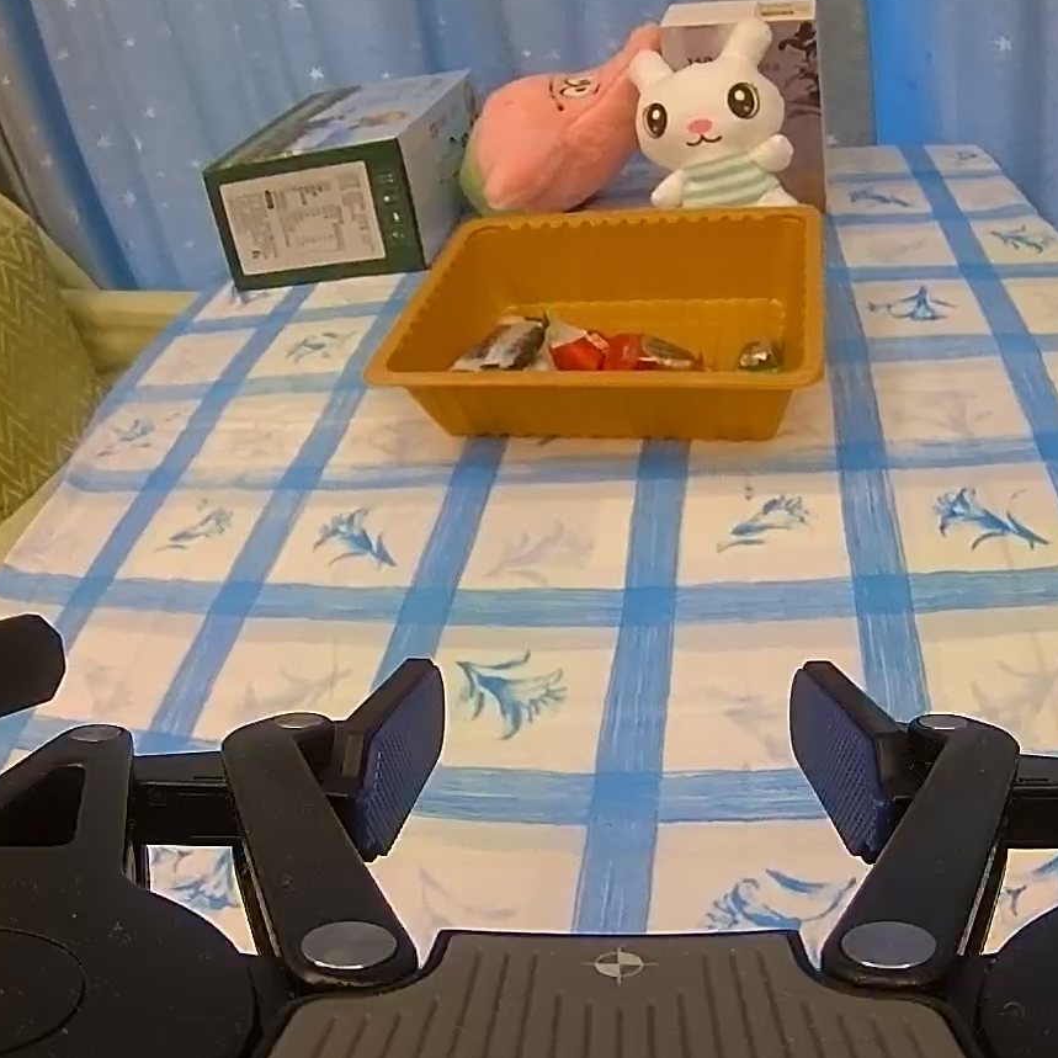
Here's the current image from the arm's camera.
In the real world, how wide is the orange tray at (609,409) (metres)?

approximately 0.279m

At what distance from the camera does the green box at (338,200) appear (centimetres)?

approximately 78.9cm

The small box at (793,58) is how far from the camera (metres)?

approximately 0.730m

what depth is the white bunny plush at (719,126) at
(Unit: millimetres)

approximately 706mm

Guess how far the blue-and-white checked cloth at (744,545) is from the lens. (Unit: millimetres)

approximately 491mm

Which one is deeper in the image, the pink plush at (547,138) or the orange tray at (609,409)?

the pink plush

